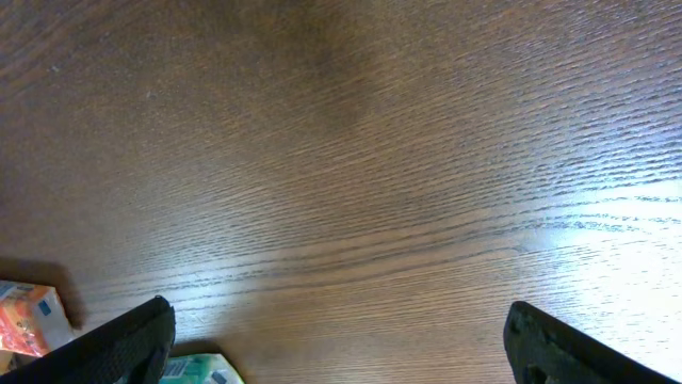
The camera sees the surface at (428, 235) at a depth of 0.18 meters.
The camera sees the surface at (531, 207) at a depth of 0.16 meters.
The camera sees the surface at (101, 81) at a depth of 0.19 meters.
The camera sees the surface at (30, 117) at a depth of 0.21 meters.
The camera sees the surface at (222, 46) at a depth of 0.16 meters.
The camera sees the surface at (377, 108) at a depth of 0.16 meters.
